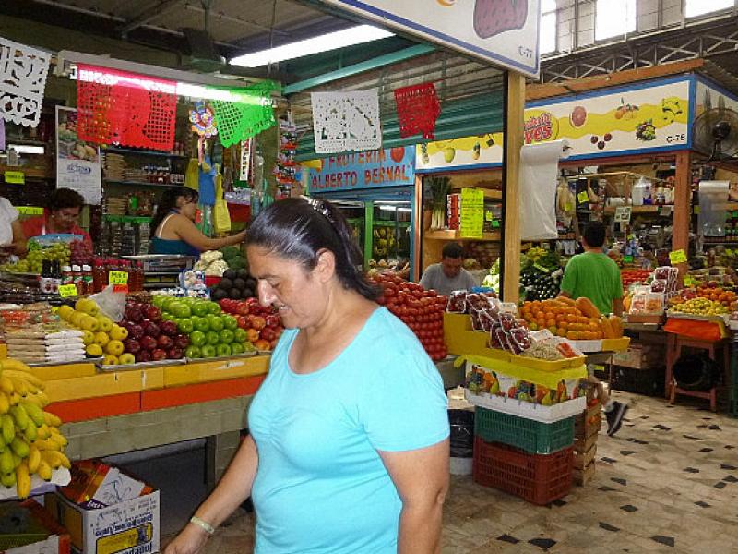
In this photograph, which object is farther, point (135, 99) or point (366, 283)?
point (135, 99)

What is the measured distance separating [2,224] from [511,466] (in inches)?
173

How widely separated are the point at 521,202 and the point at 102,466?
3925 millimetres

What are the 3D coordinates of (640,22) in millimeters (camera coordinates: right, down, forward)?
(5692, -5325, 12756)

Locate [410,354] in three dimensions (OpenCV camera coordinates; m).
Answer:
(0.09, 0.17, 1.34)

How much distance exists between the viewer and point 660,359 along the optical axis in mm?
7618

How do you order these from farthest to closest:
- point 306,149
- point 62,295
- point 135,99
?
point 306,149 → point 135,99 → point 62,295

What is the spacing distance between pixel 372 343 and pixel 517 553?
267 cm

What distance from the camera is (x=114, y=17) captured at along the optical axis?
737 centimetres

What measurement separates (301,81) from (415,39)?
2.72 m

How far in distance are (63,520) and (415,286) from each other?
9.39 ft

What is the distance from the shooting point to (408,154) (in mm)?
10170

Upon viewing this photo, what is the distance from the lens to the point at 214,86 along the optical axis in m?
4.88

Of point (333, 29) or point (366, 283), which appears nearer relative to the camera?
point (366, 283)

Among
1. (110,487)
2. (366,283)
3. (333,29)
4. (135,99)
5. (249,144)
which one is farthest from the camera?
(333,29)

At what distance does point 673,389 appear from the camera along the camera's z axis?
23.3 ft

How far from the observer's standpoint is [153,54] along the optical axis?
8235 mm

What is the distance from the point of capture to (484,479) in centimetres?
442

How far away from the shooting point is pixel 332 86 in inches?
284

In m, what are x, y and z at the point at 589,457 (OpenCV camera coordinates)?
(1.67, 1.37, 4.61)

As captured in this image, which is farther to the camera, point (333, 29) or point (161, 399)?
point (333, 29)

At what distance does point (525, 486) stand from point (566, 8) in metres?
12.6

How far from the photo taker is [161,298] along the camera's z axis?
12.1ft
